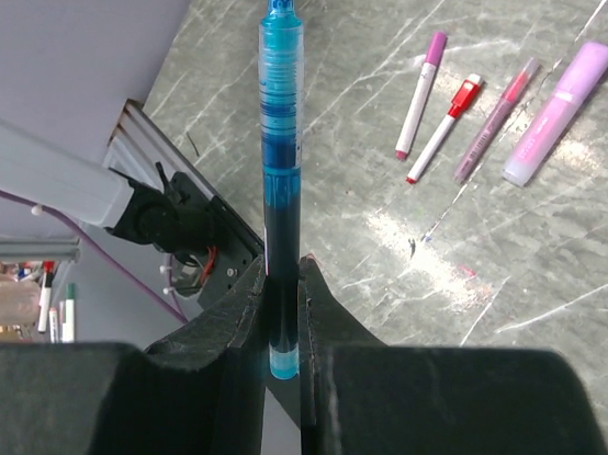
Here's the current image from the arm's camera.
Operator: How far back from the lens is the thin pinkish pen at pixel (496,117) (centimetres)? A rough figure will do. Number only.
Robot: 36
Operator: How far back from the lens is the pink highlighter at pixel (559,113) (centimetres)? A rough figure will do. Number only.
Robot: 33
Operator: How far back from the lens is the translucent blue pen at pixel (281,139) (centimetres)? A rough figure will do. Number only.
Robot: 10
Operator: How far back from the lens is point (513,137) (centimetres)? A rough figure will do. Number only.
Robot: 37
